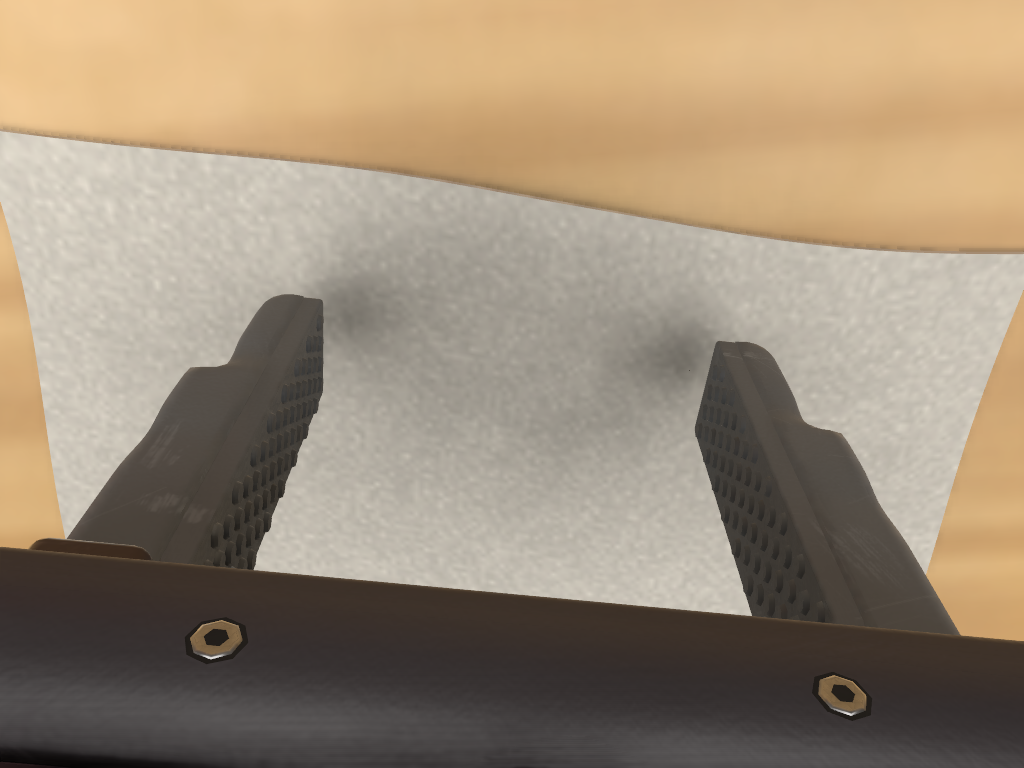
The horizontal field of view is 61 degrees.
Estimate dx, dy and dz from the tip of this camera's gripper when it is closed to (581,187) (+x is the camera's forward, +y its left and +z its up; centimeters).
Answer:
(0.0, -1.2, 3.3)

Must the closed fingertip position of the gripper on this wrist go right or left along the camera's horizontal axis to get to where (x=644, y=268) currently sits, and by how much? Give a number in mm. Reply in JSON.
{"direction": "right", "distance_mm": 25}

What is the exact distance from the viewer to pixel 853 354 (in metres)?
0.178

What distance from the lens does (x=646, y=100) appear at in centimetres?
15.6

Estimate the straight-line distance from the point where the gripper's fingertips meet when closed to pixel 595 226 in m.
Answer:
0.030

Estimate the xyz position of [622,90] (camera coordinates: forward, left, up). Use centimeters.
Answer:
(15.5, -2.0, 5.2)

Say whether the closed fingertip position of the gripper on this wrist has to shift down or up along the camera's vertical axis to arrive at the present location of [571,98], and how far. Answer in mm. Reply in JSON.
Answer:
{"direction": "up", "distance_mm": 47}

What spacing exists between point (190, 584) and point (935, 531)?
178 millimetres

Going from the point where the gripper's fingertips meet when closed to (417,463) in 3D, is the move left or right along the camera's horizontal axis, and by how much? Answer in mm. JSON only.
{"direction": "left", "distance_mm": 22}

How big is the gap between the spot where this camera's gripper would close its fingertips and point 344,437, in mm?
49

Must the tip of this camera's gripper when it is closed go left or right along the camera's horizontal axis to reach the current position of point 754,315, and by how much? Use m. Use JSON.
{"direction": "right", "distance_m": 0.048}

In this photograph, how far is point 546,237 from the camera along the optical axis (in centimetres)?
16.6

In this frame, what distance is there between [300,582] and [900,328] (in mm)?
141

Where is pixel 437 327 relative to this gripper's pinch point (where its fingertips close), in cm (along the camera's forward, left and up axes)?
(1.3, 1.6, 0.8)

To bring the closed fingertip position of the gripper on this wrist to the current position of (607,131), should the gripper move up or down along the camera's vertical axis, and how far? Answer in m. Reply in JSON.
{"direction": "up", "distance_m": 0.042}

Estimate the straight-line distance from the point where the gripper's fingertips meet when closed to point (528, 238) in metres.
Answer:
0.024

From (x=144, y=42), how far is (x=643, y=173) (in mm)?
91

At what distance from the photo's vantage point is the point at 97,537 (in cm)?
9.6

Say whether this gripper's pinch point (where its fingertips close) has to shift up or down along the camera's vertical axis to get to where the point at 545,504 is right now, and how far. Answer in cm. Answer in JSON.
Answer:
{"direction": "down", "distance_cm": 3.1}

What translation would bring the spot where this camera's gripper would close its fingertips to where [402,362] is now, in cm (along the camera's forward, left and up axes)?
(1.7, 2.3, 0.1)
